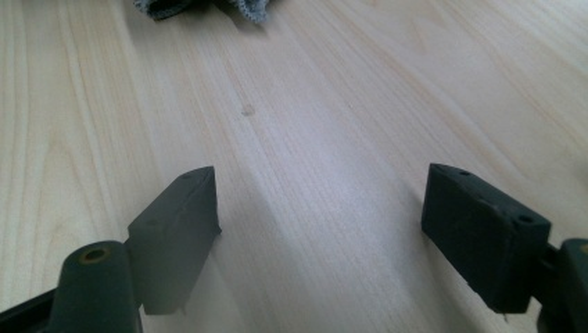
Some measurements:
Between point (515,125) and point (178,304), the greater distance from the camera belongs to point (515,125).
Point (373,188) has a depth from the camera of 111 mm.
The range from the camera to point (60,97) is 140 mm.
